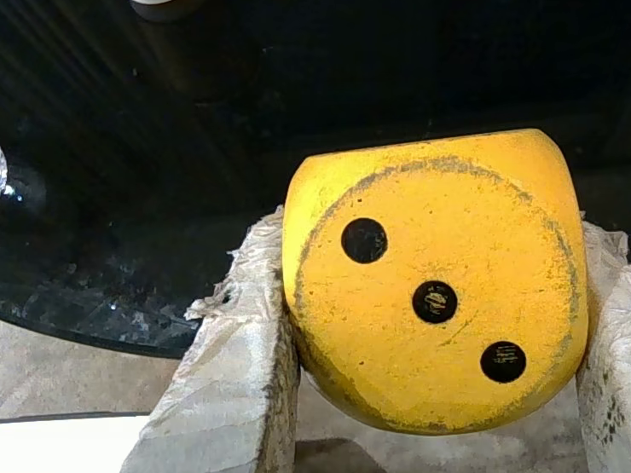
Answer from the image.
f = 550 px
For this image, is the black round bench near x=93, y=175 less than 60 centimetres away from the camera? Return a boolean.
true
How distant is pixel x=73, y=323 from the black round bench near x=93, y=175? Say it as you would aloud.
nine centimetres
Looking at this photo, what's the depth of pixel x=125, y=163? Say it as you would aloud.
thirty-three centimetres
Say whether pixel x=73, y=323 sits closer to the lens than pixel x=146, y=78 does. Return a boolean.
true
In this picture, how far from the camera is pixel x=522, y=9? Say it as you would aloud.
thirty-two centimetres
